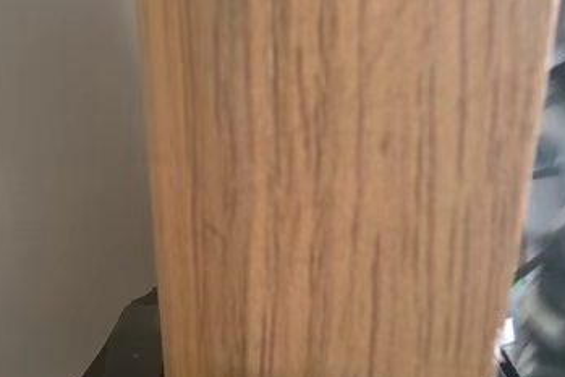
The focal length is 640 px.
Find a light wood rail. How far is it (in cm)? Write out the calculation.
Pixel: (345, 180)
Endpoints: (154, 244), (518, 244)
Apparent size = 518 - 154 = 364 px
Physical size ~ 3.0 cm
Distance = focal length * physical size / apparent size = 640 * 3.0 / 364 = 5.3 cm
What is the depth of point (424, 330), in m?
0.052
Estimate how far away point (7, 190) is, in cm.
10.1
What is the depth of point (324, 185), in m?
0.049
